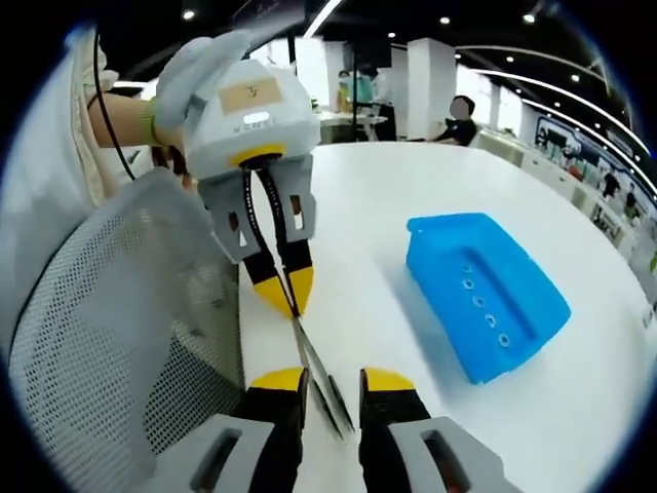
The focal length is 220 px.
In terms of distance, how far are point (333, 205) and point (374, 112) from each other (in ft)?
7.563

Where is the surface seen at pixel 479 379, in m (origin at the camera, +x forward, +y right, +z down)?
(0.119, 0.113, 0.089)

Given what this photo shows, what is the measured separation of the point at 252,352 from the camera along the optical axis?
0.541ft

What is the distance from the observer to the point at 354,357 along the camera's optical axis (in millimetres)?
160

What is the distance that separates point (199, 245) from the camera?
22.1 cm

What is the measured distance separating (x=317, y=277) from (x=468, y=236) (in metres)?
0.193

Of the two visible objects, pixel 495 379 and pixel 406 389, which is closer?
pixel 406 389

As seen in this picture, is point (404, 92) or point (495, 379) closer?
point (495, 379)

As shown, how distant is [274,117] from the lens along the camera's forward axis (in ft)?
0.255

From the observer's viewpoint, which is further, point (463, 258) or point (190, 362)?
point (463, 258)

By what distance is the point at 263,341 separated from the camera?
0.568 ft

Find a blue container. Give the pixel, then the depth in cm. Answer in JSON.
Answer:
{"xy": [488, 293], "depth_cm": 19.1}

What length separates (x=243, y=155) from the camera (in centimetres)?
8.6

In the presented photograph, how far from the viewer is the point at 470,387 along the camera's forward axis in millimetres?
127

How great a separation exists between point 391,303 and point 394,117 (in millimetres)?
2631

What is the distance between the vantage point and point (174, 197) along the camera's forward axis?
0.632 feet

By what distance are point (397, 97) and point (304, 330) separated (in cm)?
479.3

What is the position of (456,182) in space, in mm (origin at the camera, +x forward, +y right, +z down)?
(430, 297, -191)
